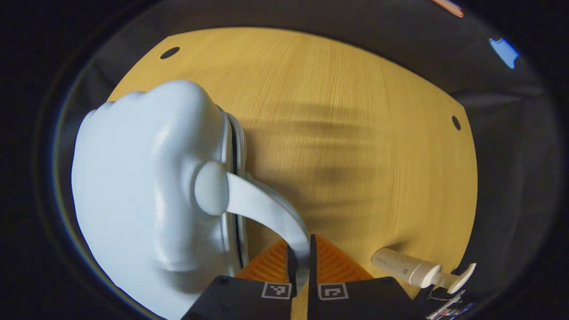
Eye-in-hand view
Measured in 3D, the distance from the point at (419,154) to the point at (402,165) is 65 mm.
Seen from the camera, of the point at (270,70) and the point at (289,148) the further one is the point at (270,70).
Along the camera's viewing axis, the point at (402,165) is 260 mm out.
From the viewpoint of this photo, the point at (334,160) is 247 mm away.
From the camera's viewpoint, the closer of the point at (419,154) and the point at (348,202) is the point at (348,202).
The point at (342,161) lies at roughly 247 mm from the camera.
